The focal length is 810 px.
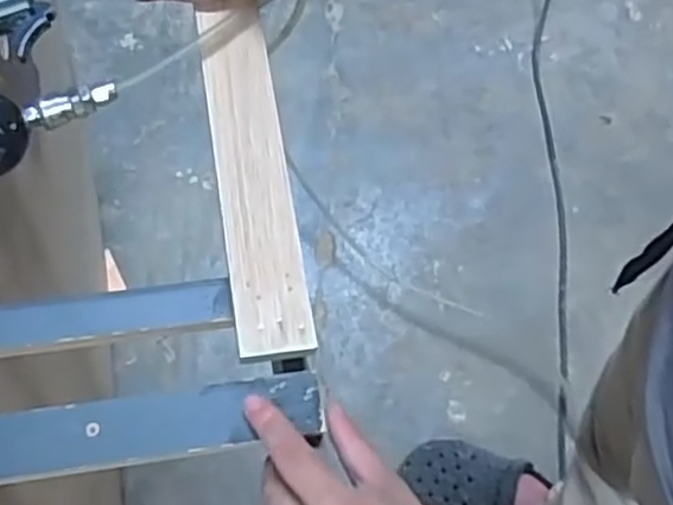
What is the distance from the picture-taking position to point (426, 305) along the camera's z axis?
1.320 m

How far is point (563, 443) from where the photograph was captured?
1.262 m

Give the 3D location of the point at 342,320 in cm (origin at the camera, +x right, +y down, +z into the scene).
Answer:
(0.3, 10.3, 131.2)

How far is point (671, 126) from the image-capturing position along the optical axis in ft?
4.768

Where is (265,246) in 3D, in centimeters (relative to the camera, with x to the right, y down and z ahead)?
(-4.4, -0.5, 48.4)

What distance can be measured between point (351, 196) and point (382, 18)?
35.8 cm

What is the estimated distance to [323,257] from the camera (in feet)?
4.401

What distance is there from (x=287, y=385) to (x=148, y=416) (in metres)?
0.080

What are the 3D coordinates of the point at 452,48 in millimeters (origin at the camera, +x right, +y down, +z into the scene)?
(208, -379, 1484)

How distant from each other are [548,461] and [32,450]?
0.955m

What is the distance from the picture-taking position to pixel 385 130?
141.8 cm

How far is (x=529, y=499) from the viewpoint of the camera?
46.27 inches

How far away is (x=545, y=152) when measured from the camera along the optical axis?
142.0 centimetres

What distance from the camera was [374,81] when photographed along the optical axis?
4.763 ft

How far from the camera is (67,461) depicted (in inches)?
17.49

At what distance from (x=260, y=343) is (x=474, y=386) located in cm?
88.3

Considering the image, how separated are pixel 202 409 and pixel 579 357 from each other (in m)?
0.957
